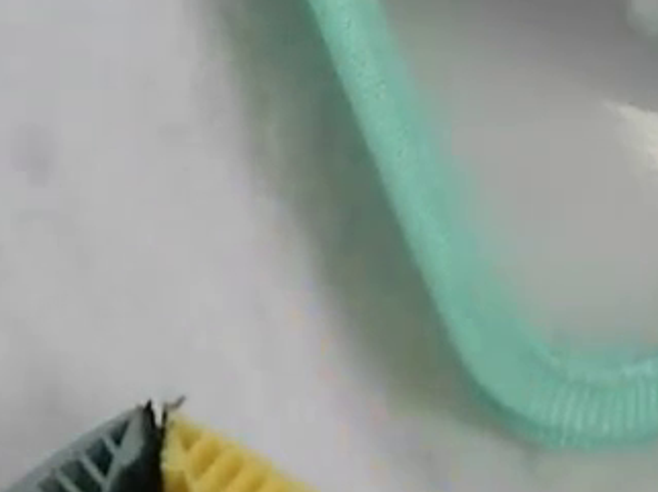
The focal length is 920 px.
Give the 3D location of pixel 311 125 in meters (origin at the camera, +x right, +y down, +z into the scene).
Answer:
(-0.003, -0.022, 0.173)

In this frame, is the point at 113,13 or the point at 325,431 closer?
the point at 325,431

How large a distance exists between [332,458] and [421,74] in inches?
2.82

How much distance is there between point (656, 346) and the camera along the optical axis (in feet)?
0.509

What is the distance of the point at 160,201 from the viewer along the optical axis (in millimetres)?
172

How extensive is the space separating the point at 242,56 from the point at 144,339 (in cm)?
5.8

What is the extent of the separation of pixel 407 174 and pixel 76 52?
0.073 m

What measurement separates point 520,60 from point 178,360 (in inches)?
3.21

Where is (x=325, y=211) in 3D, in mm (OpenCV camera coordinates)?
(-1, -6, 168)

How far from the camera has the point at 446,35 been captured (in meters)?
0.175

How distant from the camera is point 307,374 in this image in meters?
0.159

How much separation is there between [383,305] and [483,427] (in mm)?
26

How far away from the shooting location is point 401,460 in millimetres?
155

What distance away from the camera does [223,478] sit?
11.8 centimetres

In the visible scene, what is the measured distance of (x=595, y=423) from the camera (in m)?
0.149

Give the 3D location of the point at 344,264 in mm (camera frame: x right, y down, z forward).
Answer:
(3, 3, 165)

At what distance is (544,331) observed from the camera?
158 millimetres

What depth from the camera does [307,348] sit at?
161 mm
